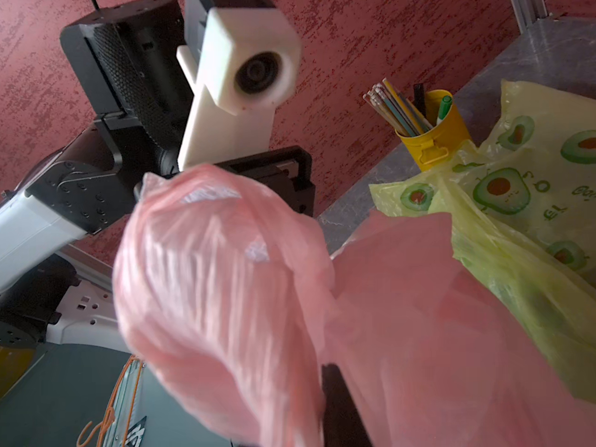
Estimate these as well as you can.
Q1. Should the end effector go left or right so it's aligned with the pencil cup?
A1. right

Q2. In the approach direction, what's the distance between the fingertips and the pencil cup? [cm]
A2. 39.4 centimeters

